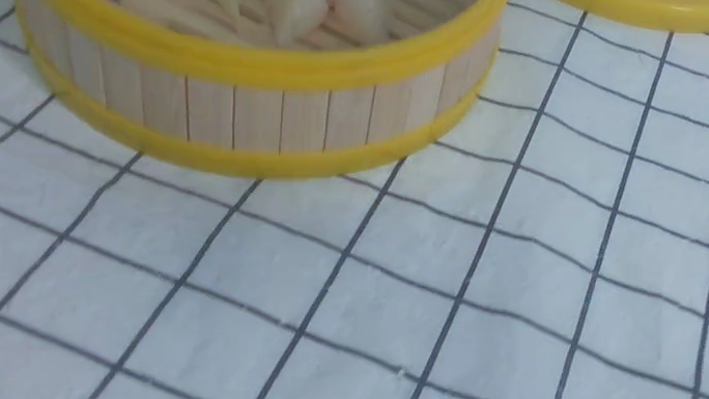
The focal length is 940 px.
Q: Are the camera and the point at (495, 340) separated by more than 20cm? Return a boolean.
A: true
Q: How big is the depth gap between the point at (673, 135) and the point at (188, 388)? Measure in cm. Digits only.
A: 12
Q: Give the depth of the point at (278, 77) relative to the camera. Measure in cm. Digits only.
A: 37
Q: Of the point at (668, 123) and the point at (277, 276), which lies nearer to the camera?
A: point at (277, 276)
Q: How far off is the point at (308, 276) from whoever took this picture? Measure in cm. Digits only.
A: 38
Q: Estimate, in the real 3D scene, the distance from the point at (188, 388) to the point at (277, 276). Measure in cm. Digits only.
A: 6
